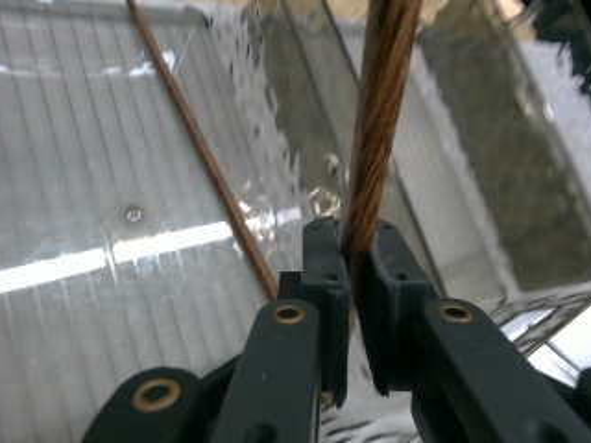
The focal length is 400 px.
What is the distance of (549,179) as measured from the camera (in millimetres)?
280

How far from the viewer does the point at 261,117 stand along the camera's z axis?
0.747ft

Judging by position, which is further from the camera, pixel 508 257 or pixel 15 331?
pixel 508 257

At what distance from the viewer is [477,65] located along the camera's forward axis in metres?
0.310

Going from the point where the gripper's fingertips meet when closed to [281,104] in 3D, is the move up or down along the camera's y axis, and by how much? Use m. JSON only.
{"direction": "up", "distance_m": 0.069}

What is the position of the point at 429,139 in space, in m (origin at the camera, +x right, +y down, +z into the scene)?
(0.112, -0.069, 0.331)

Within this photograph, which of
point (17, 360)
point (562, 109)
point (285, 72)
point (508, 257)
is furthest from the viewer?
point (562, 109)

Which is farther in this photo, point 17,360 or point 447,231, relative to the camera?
point 447,231

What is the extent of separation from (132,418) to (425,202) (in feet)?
0.931

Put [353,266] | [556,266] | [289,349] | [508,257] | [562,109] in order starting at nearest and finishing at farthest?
[289,349], [353,266], [556,266], [508,257], [562,109]

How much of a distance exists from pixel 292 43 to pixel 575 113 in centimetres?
35.3

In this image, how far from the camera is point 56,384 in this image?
0.168 m

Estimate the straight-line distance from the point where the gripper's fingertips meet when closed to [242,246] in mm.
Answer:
117

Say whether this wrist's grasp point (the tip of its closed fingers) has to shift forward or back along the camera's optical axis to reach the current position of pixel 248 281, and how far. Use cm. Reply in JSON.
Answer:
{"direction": "forward", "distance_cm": 10.4}

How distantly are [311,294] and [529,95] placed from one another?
0.289 metres

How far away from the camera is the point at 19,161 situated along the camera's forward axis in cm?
18.7

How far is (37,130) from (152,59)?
0.248ft

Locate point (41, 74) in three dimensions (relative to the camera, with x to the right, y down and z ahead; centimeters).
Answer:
(-12.6, -7.3, 20.5)

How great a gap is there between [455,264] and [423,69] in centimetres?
17.6

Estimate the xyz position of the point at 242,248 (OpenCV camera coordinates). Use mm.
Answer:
(-29, 15, 221)

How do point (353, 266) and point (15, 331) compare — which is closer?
point (353, 266)

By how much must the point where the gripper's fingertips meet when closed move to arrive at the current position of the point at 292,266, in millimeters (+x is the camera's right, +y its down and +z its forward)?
(-16, 18, 116)

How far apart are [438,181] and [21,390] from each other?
290 mm

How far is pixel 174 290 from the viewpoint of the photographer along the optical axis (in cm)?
19.9

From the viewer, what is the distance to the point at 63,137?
0.655 feet

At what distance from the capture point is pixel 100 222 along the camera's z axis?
0.195 m

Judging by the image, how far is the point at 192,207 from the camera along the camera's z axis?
217mm
